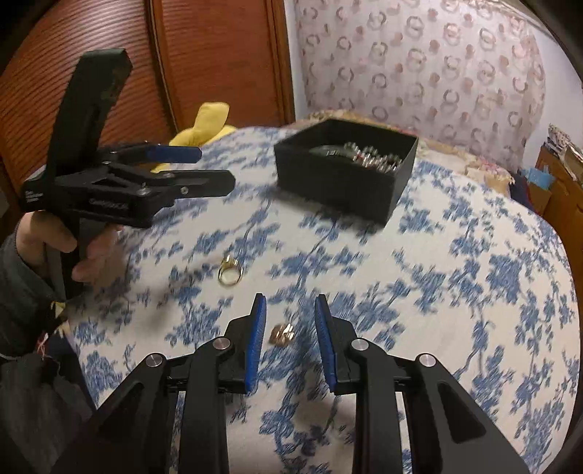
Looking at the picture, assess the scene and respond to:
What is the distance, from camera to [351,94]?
1.689m

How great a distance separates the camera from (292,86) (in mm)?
1832

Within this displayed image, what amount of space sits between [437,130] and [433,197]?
1.900 metres

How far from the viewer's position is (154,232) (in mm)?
229

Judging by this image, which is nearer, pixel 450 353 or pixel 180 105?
pixel 450 353

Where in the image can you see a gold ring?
(230,274)

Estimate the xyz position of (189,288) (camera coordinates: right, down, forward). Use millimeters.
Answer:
(-84, 35, 172)

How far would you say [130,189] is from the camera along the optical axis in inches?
3.53

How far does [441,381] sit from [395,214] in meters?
0.183

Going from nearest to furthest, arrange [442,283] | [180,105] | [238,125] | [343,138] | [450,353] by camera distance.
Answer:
[450,353] → [442,283] → [343,138] → [180,105] → [238,125]

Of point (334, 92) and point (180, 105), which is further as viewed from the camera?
point (334, 92)

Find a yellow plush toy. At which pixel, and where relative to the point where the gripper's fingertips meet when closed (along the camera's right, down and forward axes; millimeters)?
(203, 126), offset (-265, -403, 451)

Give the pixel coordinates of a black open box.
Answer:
[346, 175]

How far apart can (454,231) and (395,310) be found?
0.393 ft

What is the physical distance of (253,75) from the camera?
3.034 ft

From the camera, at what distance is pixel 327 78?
1691 mm

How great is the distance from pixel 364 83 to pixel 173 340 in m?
2.202

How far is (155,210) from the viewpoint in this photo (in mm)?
97

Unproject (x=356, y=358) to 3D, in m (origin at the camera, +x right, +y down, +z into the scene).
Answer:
(0.025, 0.041, 0.073)

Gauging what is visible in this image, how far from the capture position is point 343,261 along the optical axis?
0.578 ft
